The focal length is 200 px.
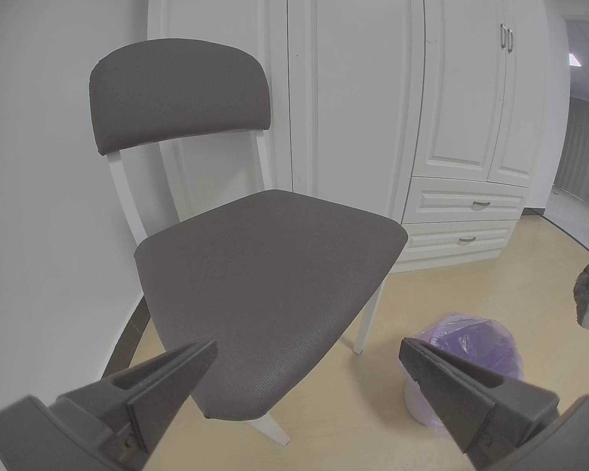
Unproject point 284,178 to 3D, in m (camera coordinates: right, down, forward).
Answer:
(-0.033, -0.173, 0.606)

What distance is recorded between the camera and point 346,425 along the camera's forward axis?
0.371 m

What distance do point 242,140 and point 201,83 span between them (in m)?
0.216

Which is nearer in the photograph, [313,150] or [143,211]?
[313,150]

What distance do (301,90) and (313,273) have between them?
498 millimetres

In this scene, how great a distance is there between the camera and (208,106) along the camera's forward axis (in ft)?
1.167

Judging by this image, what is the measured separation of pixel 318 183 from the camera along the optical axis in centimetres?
61.8

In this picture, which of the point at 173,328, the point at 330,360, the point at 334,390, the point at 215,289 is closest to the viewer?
the point at 173,328

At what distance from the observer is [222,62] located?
13.45 inches

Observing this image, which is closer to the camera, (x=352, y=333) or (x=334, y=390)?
(x=334, y=390)

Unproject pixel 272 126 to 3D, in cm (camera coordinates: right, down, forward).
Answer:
(-6.3, -30.4, 52.4)

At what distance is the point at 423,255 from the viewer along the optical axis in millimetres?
788

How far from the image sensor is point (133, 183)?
65.4 cm

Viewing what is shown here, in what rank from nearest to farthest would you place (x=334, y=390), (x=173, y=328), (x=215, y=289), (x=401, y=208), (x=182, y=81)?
1. (x=173, y=328)
2. (x=215, y=289)
3. (x=182, y=81)
4. (x=334, y=390)
5. (x=401, y=208)

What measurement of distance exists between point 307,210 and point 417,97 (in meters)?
0.512

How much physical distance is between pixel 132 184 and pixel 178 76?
1.801 ft

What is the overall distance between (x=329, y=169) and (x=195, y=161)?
1.333ft

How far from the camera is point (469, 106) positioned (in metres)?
0.468

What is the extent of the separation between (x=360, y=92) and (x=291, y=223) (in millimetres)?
444

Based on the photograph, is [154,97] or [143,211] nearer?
[154,97]

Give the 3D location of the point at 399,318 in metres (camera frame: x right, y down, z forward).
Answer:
(0.379, 0.303, 0.641)

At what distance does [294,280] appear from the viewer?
228 mm

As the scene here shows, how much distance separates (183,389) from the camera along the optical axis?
0.201 feet
